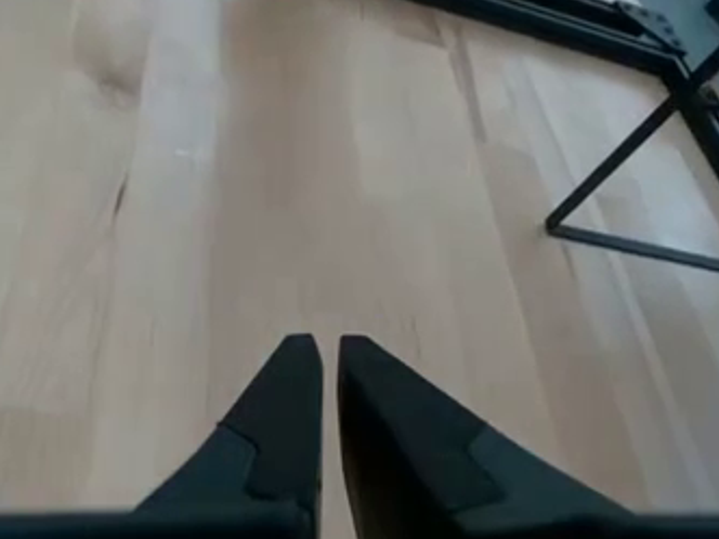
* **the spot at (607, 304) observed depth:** 471 millimetres
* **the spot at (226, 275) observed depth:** 357 millimetres
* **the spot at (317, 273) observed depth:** 384 millimetres
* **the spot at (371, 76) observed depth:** 517 millimetres
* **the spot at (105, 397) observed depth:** 291 millimetres
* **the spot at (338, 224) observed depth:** 414 millimetres
